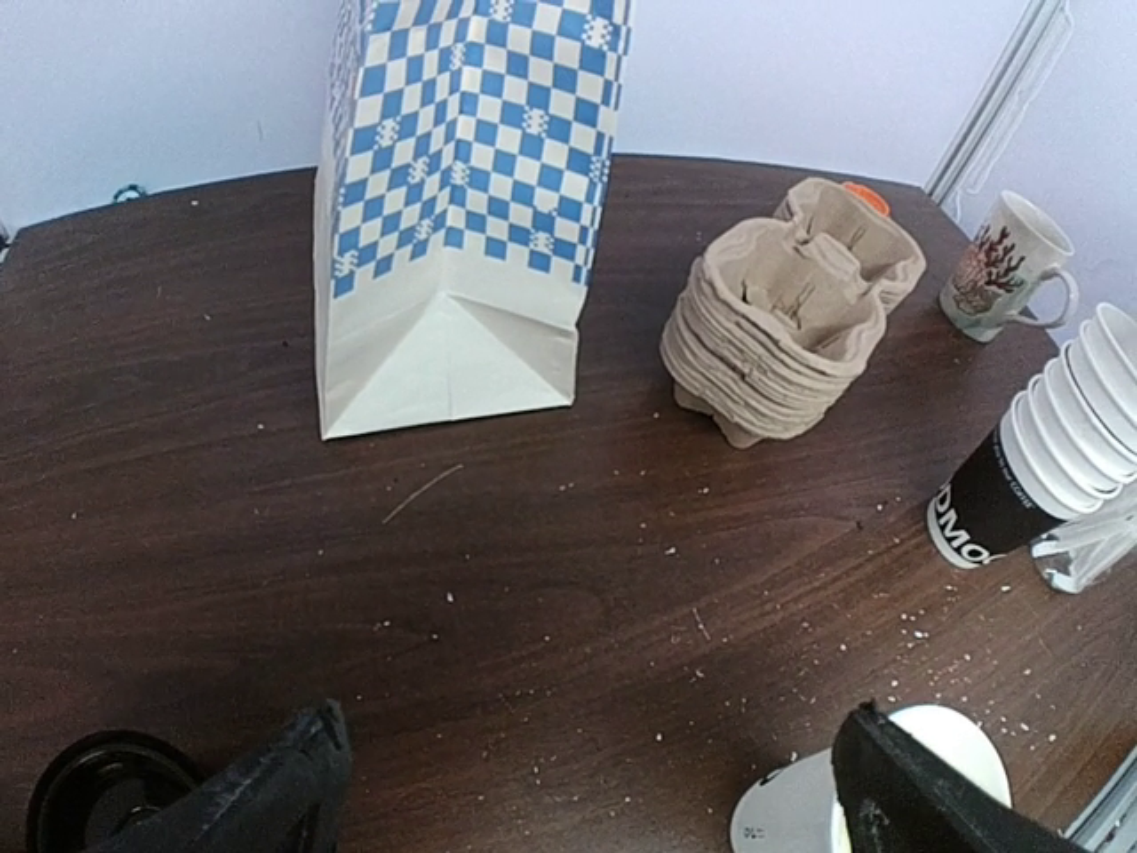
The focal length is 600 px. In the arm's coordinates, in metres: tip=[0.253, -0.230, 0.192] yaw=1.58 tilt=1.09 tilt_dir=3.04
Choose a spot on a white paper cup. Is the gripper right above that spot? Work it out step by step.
White paper cup: at (1063, 452)
Going straight down, the gripper lands at: (508, 794)
Offset right in the image ≈ 0.272 m
Offset up in the image ≈ 0.136 m
Image right, in the arm's axes = (cos(yaw), sin(yaw)) = (cos(1.58), sin(1.58)) = (-0.009, 1.000)
Image up, in the arm's axes = (-sin(yaw), cos(yaw)) = (-1.000, -0.009)
Move = offset right × image right + offset up × image up = 0.272 × (-0.009, 1.000) + 0.136 × (-1.000, -0.009) = (-0.138, 0.271) m
New position = tip + move = (0.253, -0.230) + (-0.138, 0.271) = (0.115, 0.041) m
Length of the move = √((-0.138)² + 0.271²) = 0.304 m
Lined up (within 0.02 m)? 0.304 ≥ 0.02, so no
